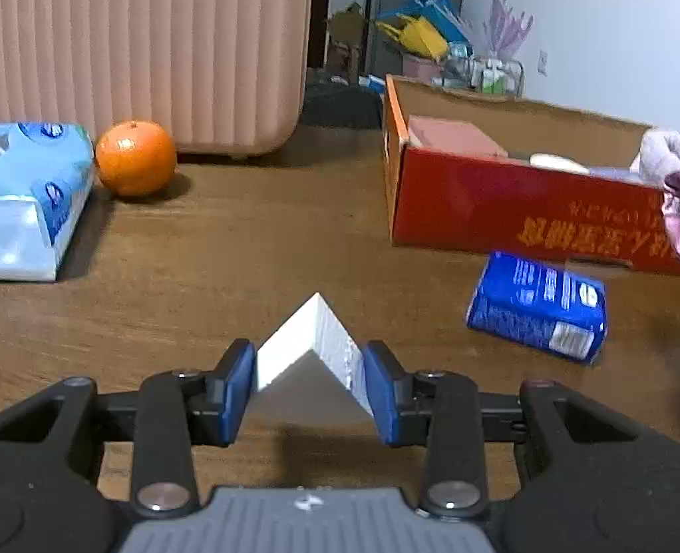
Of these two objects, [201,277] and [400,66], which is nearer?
[201,277]

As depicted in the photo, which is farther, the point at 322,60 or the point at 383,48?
the point at 322,60

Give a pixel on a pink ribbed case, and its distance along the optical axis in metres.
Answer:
(144, 24), 0.338 metres

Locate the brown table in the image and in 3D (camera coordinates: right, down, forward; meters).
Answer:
[214, 264], at (-0.075, -0.006, 0.292)

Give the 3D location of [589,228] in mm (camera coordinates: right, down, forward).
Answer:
(175, -30, 316)

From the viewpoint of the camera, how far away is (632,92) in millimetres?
1160

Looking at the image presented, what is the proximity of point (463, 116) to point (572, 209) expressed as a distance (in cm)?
22.9

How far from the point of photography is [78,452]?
0.072 metres

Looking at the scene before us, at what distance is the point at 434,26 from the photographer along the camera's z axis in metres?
2.329

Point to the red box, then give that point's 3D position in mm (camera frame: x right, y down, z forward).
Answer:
(500, 204), at (105, -45, 310)

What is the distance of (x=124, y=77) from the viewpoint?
1.184 ft

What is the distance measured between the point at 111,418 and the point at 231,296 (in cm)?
17.8

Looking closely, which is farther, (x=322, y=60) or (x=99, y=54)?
(x=322, y=60)

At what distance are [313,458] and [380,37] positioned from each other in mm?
2870

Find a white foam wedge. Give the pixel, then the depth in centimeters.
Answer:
(311, 351), 12.5 centimeters

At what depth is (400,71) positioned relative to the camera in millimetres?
2717

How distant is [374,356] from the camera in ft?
0.425

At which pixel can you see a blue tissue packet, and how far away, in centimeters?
(537, 308), 24.3 centimeters

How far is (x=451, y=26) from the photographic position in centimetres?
217.7

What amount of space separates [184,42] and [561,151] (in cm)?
41.0

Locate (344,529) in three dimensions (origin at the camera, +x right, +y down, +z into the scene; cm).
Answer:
(0.1, 3.2, 5.6)

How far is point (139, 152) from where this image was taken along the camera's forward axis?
1.080 feet
